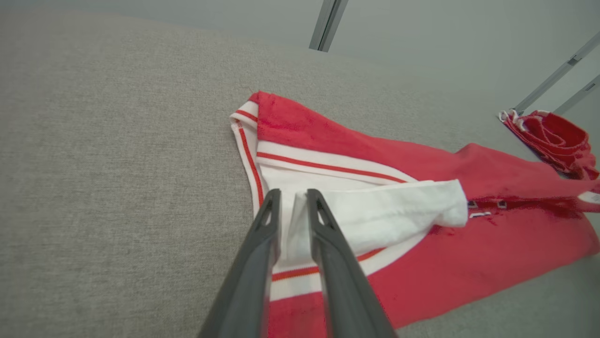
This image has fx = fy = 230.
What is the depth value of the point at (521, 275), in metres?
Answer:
I'd estimate 0.19 metres.
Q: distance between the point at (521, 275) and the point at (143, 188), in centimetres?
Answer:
~30 centimetres
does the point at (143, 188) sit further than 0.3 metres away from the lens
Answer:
Nope.
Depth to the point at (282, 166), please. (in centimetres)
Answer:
17 centimetres.
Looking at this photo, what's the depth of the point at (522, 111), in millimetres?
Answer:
I'd say 998 millimetres.
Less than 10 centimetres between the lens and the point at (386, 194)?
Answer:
Nope.
